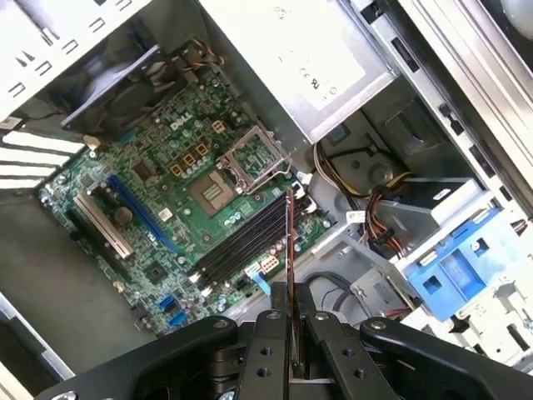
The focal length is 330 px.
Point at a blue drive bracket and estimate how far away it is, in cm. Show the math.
Position in the image: (484, 247)
Opposite edges: (421, 297), (512, 227)
Span in the image = sqrt((512 - 421)**2 + (297 - 227)**2) = 115 px
True span ~ 8.2 cm
Distance from the camera = focal length * true span / span in the image = 330 * 8.2 / 115 = 23.5 cm
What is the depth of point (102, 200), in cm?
37.0
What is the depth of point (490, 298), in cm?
24.5
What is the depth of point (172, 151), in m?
0.37
